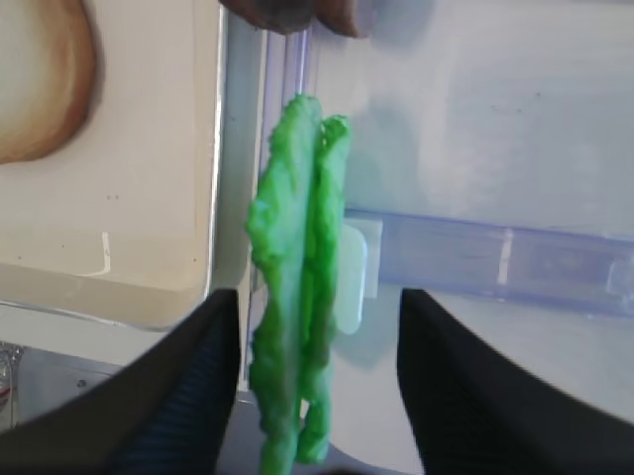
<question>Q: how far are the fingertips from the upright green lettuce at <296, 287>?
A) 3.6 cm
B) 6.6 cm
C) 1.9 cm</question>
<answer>C</answer>
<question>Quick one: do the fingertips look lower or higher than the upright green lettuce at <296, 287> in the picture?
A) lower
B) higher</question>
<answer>A</answer>
